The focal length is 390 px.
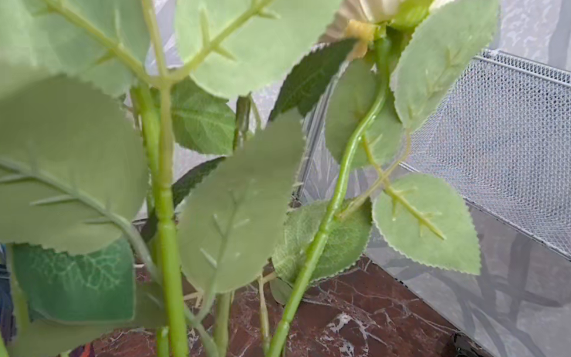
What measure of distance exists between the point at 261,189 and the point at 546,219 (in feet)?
2.008

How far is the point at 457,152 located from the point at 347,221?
1.975 ft

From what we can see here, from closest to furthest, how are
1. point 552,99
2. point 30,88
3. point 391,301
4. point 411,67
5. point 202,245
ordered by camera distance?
point 30,88 → point 202,245 → point 411,67 → point 552,99 → point 391,301

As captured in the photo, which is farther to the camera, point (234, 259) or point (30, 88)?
point (234, 259)

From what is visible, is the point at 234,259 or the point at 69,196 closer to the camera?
the point at 69,196

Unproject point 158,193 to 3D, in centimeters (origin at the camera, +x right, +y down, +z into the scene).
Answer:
(-3.1, 0.4, 9.3)

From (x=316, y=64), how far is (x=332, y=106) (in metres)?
0.082

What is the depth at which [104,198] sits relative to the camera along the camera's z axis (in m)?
0.087

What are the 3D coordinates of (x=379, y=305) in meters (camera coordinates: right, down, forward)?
(0.151, 0.199, 0.667)

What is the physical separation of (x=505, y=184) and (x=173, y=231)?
0.674 meters

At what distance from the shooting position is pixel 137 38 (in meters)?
0.087

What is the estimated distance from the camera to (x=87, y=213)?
86 millimetres

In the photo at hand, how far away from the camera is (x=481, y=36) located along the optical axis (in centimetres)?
17.9

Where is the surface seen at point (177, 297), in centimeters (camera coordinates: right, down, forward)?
(-2.8, 2.9, 9.8)

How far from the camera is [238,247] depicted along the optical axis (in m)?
0.107

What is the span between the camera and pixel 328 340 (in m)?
0.564

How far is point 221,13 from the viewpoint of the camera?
91mm

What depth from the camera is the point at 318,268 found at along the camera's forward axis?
0.167 metres

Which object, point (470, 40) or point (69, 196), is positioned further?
point (470, 40)

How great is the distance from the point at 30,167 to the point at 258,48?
57 millimetres

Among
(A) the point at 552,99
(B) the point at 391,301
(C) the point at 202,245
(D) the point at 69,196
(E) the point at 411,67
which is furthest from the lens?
(B) the point at 391,301

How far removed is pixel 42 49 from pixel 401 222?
0.480 feet

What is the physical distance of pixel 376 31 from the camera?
16.8cm
